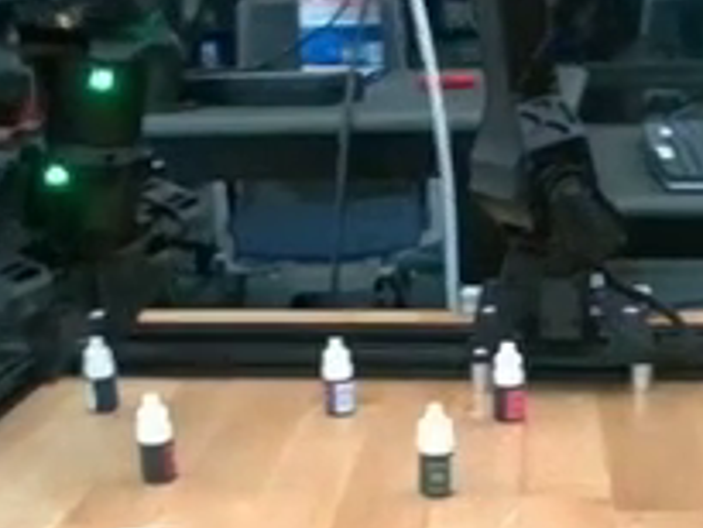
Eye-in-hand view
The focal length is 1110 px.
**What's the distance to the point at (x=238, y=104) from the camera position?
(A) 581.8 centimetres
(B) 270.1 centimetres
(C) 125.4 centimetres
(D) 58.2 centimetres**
(C) 125.4 centimetres

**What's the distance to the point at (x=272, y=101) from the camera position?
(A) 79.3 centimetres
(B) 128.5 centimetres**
(B) 128.5 centimetres

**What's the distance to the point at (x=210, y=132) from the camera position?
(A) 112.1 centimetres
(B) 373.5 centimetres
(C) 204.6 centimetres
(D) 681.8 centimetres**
(A) 112.1 centimetres

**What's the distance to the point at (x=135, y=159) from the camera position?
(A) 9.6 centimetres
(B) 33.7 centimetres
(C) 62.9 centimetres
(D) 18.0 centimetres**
(C) 62.9 centimetres

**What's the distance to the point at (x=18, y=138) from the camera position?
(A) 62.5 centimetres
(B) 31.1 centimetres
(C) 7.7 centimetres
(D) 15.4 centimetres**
(A) 62.5 centimetres

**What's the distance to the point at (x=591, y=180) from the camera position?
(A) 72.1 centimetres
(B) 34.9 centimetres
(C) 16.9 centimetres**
(A) 72.1 centimetres

